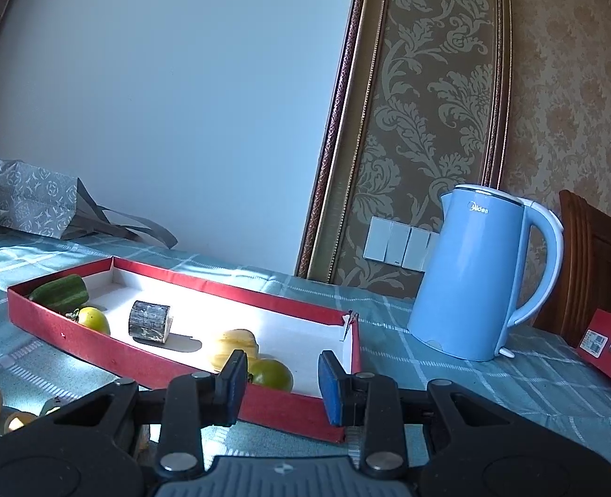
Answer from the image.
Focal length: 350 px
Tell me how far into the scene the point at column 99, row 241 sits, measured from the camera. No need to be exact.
58 cm
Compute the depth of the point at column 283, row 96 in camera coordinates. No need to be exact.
74 cm
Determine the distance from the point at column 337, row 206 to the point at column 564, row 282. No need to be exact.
58 cm
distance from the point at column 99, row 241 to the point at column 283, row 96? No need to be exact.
50 cm
